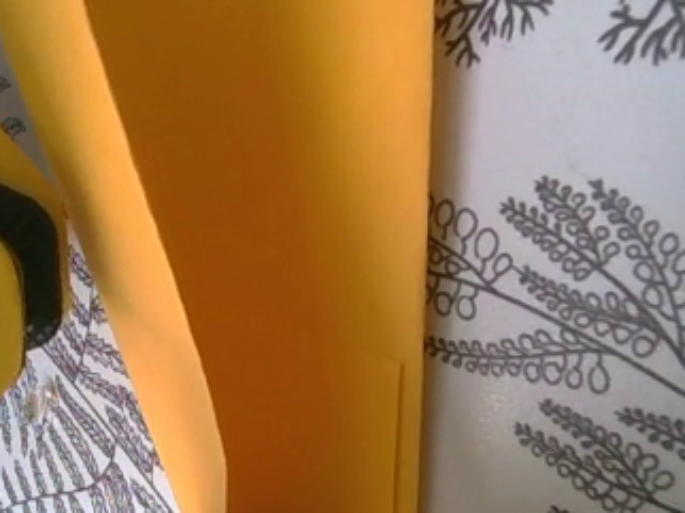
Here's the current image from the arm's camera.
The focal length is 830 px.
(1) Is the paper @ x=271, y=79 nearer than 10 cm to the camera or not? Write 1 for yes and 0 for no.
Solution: 1
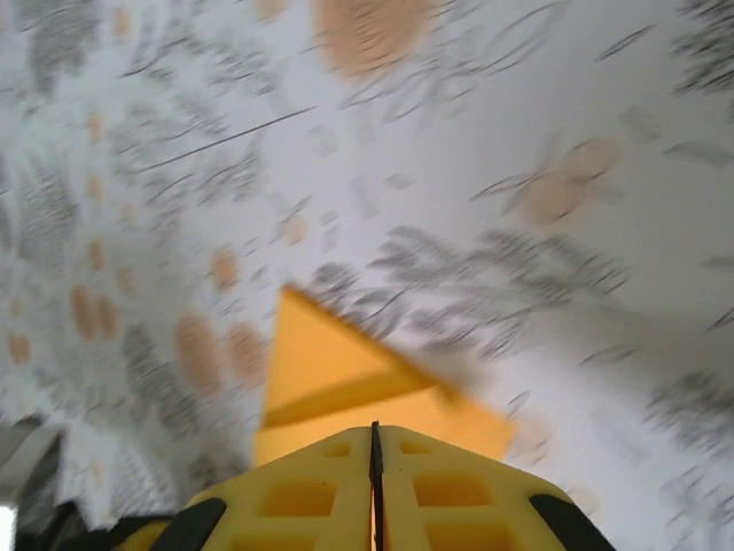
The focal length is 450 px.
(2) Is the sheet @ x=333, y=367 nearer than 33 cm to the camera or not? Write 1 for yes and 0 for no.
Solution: 1
